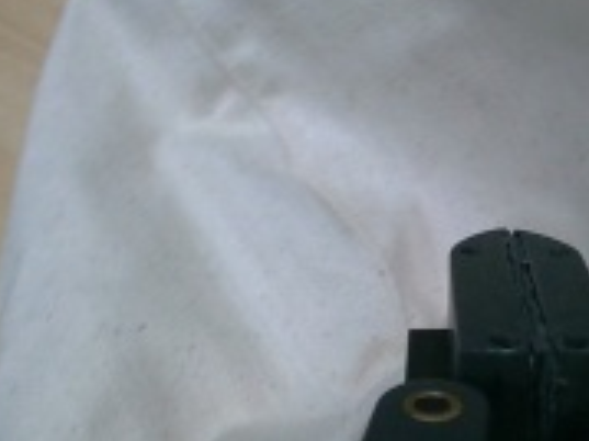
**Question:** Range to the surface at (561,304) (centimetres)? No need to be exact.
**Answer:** 9

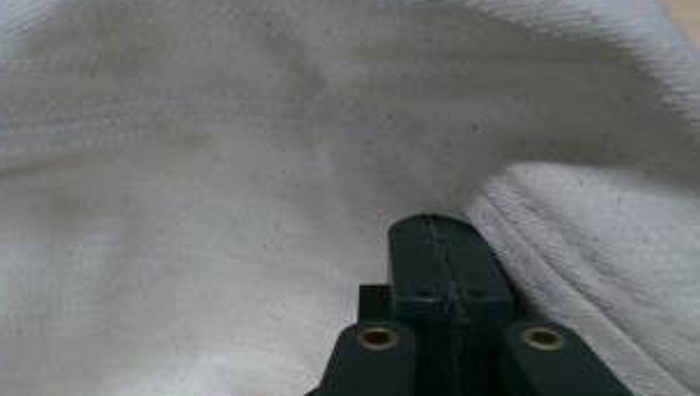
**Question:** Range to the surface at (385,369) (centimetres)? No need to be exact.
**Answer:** 6

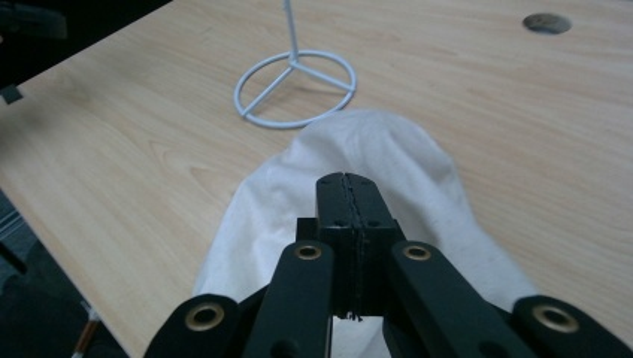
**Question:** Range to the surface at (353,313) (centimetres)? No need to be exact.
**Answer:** 8

